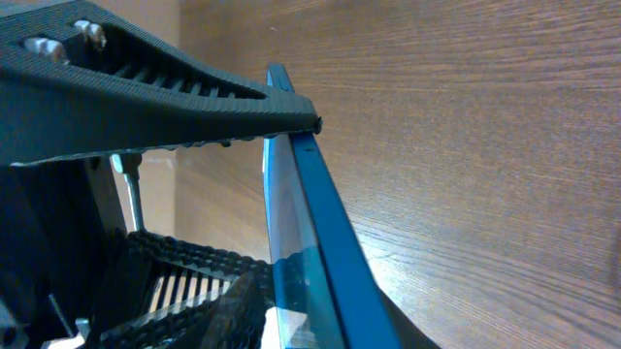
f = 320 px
In this picture, how far from the camera is the point at (x=175, y=50)? Reply in plain English.
Answer:
Around 94 millimetres.
Please estimate how far the point at (x=592, y=155) lies from the point at (x=65, y=226). Reply in plain English.
Answer:
About 292 millimetres apart.
Camera-wise, the point at (x=65, y=226) or the point at (x=467, y=315), which is closer? Reply in plain English.
Answer:
The point at (x=65, y=226) is the nearer one.
From where this photo was taken, how far away is the point at (x=103, y=151)? Reply in plain English.
Answer:
The point at (x=103, y=151) sits about 65 millimetres away.
